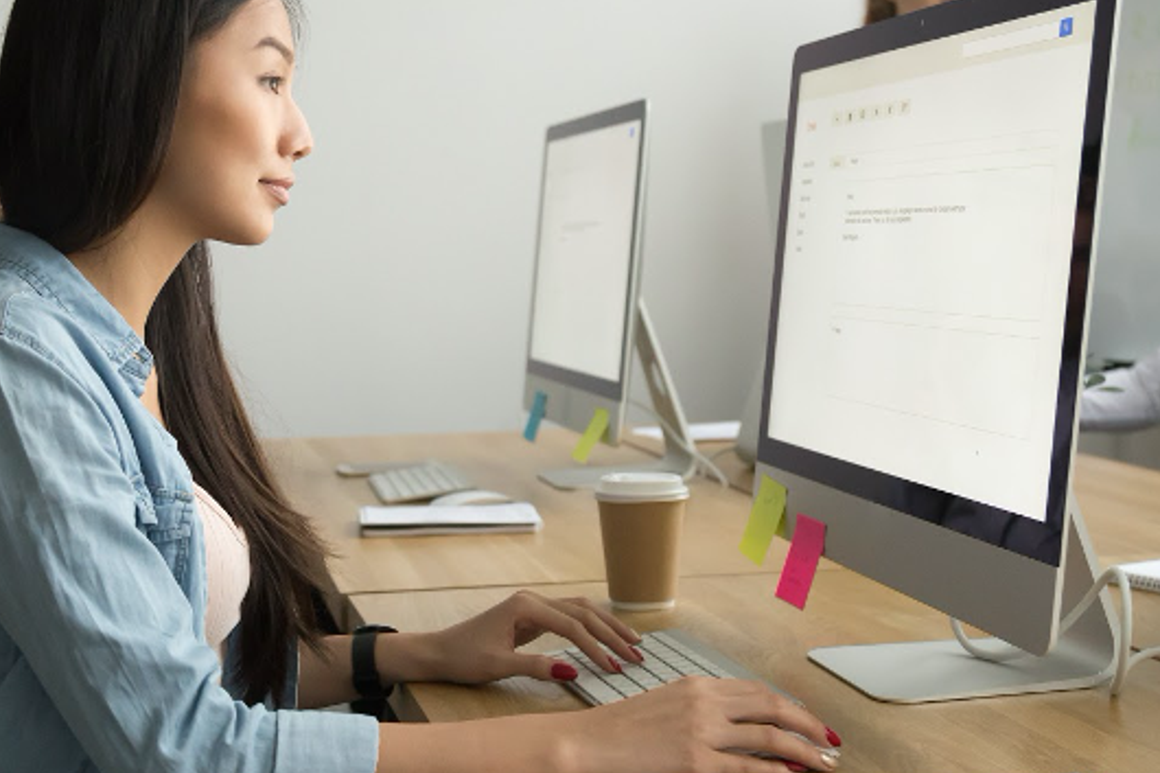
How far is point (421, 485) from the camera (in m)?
2.343
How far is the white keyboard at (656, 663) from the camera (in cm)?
125.2
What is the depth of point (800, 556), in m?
1.339
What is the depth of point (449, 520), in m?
2.039
